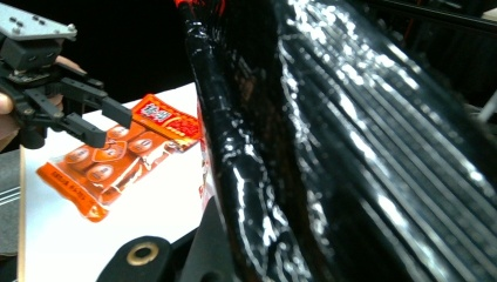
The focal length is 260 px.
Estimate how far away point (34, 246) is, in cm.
33.7
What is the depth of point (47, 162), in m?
0.439
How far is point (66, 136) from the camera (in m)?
0.500
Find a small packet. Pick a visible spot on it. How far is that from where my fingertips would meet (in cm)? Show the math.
Where the fingertips would meet: at (268, 155), depth: about 11.2 cm
Small packet: at (92, 173), depth: about 40.6 cm
Ahead = object depth - fingertip depth = 40.6 - 11.2 = 29.4 cm
Right of the fingertips: about -25.9 cm
Down from the fingertips: about 4.5 cm
Straight-line distance = sqrt(ahead^2 + right^2 + down^2) = sqrt(29.4^2 + (-25.9)^2 + 4.5^2) = 39.4 cm
